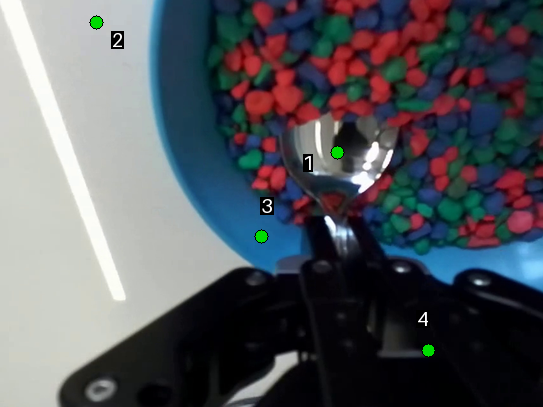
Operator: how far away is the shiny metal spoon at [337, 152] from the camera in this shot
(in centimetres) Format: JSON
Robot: {"value_cm": 16.1}
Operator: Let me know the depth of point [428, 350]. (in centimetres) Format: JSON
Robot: {"value_cm": 9.6}
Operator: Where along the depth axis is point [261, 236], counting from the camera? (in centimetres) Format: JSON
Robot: {"value_cm": 16.6}
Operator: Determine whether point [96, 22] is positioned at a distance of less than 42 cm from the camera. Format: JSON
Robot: {"value": true}
